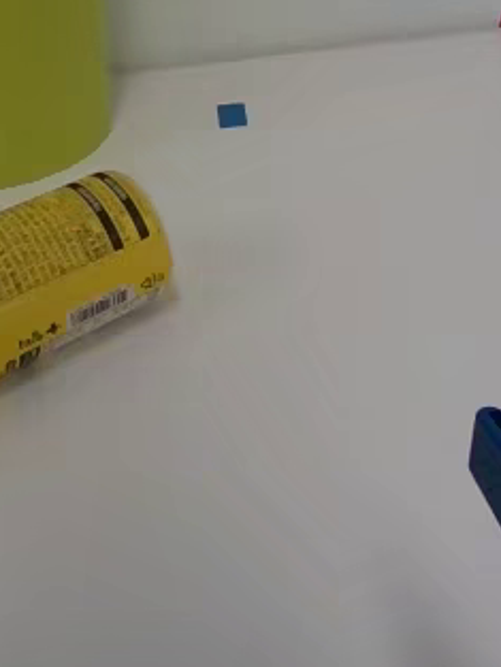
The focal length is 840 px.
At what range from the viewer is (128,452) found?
1.051 ft

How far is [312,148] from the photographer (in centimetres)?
50.7

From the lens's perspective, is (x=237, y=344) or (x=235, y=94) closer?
(x=237, y=344)

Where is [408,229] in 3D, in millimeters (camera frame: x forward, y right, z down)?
(432, 79, -54)

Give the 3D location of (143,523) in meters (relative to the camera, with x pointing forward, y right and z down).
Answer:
(0.295, -0.037, 0.063)

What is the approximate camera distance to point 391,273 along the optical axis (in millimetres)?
402

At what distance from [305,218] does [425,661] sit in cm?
24.3

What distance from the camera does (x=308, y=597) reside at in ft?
0.892

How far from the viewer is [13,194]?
0.482 meters

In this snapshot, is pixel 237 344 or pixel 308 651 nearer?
pixel 308 651

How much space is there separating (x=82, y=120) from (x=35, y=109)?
0.130ft

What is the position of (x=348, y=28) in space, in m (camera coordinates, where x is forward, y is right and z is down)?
(0.634, 0.077, -0.236)

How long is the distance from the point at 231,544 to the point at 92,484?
0.056 m

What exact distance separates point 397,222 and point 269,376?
0.431ft

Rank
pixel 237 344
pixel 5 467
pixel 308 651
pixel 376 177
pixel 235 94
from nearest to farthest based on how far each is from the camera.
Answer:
1. pixel 308 651
2. pixel 5 467
3. pixel 237 344
4. pixel 376 177
5. pixel 235 94

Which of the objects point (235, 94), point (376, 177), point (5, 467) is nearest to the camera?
point (5, 467)

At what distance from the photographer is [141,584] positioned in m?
0.276

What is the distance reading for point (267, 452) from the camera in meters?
0.318

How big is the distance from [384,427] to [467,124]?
26.9 cm

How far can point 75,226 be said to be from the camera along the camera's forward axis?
0.339 meters

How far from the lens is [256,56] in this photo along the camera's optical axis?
638 millimetres

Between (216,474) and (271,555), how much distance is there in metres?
0.039
